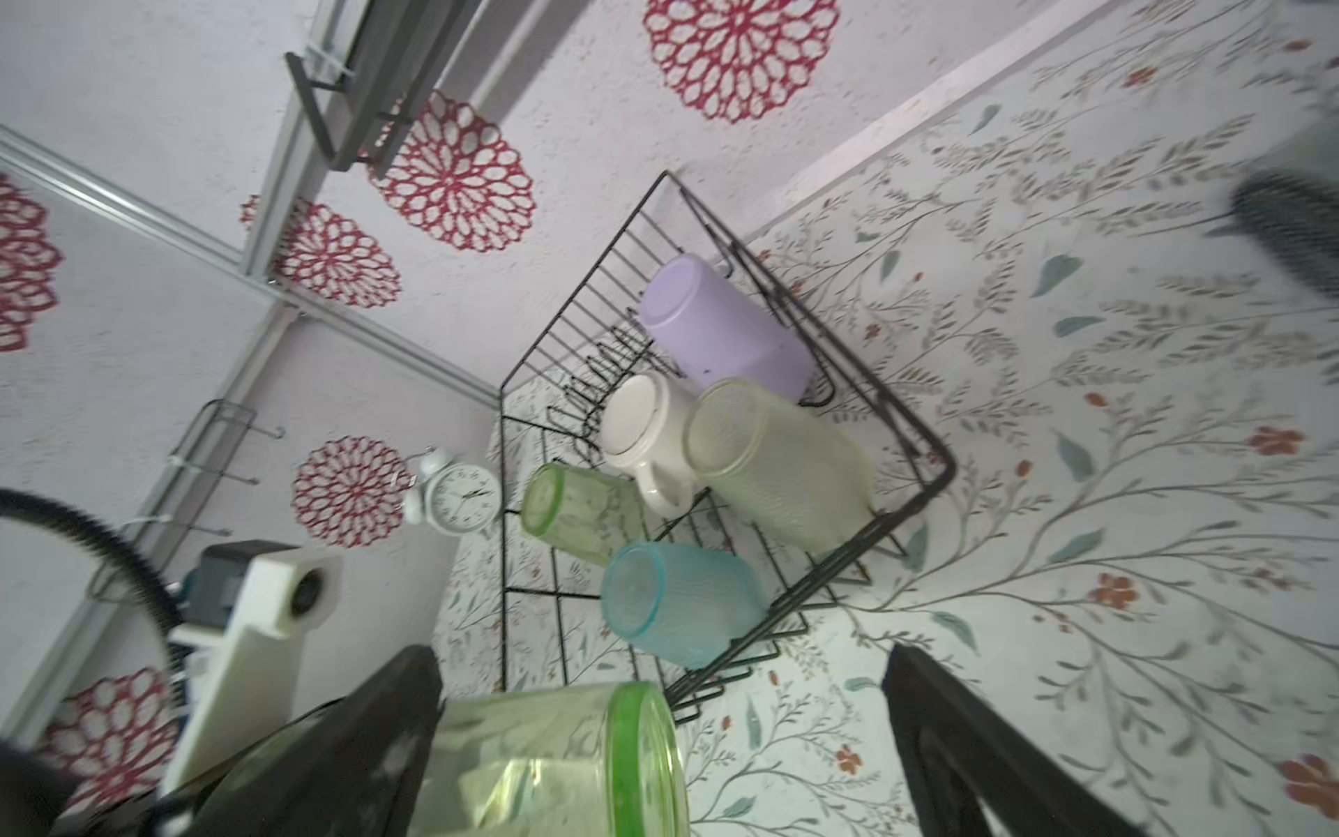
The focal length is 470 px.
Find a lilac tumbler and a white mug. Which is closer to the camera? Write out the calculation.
Lilac tumbler: at (722, 338), depth ≈ 32.8 cm
White mug: at (648, 405), depth ≈ 37.2 cm
Comparison: 32.8 < 37.2
Closer to the camera: lilac tumbler
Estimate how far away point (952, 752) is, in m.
0.074
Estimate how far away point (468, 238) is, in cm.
65.4
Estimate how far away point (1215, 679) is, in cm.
19.5
